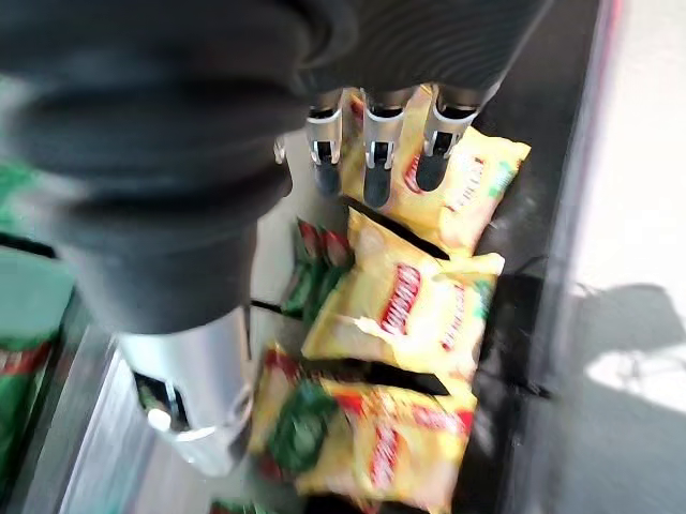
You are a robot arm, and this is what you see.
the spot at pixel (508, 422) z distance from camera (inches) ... 15
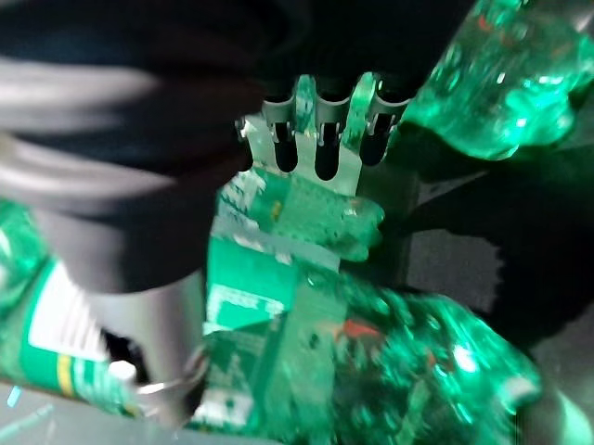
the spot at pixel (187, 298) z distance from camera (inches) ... 3
